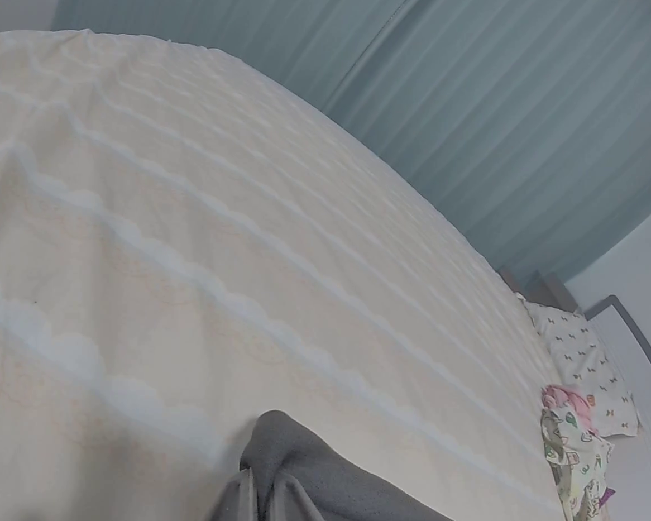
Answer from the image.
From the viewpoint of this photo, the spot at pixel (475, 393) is 11.7 inches away.
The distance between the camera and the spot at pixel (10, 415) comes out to 1.9 inches.
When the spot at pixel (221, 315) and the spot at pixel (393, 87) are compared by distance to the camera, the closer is the spot at pixel (221, 315).
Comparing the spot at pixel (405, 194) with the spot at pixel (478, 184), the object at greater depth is the spot at pixel (478, 184).
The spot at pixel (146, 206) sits 6.3 inches from the camera.
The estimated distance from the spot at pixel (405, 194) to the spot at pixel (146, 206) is 31.3 inches.
